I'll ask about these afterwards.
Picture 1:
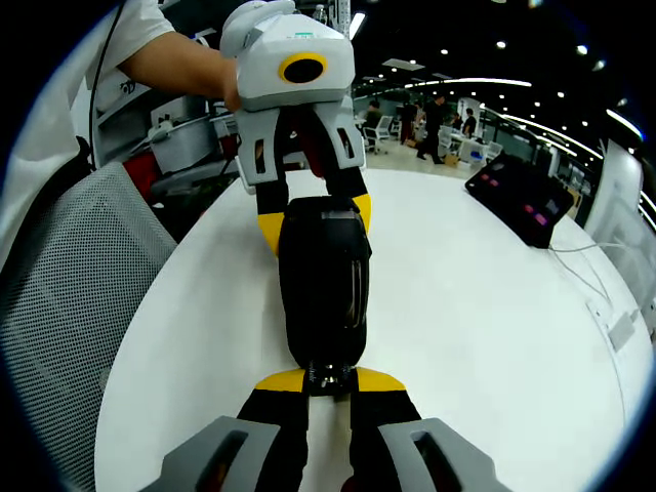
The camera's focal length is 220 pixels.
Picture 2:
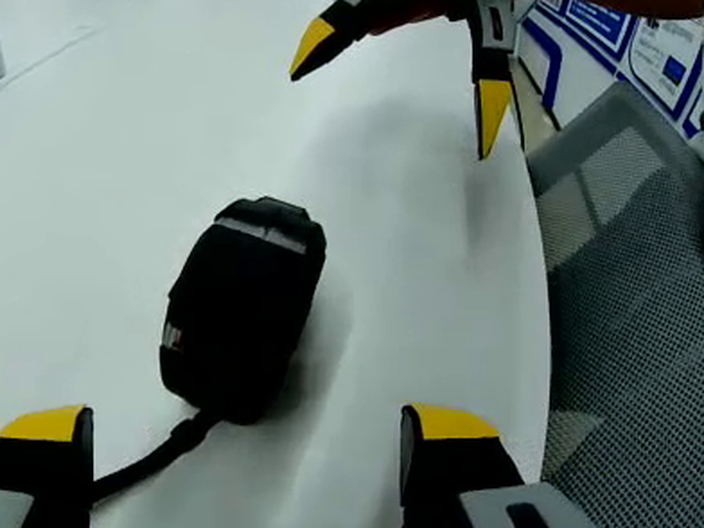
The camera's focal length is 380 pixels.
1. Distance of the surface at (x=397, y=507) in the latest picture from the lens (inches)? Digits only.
6
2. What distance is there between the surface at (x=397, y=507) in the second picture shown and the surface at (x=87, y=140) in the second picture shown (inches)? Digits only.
13
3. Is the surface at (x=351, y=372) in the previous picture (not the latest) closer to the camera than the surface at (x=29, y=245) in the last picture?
yep
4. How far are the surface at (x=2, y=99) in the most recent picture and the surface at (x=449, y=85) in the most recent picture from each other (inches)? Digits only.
21
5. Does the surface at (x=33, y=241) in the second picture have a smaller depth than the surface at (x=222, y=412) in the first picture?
nope
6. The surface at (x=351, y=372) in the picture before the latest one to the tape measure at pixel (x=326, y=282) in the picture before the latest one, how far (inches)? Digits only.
2
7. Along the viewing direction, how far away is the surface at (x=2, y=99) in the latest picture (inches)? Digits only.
9
